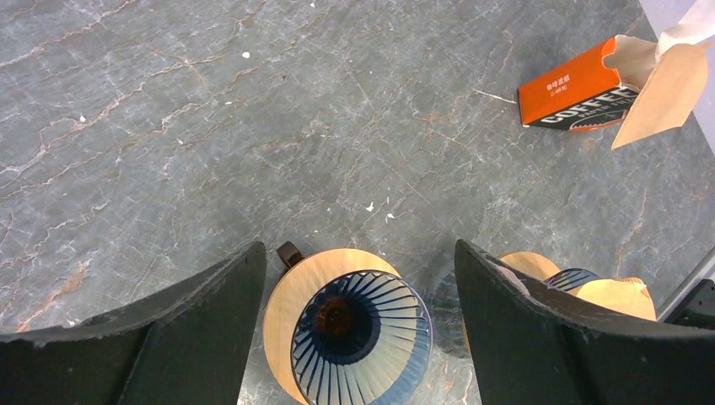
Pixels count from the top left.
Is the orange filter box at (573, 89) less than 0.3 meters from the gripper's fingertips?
no

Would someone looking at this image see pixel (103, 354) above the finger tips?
no

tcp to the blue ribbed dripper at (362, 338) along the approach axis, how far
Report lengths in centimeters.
2.0 centimeters

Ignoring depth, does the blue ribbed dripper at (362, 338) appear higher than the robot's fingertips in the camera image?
no

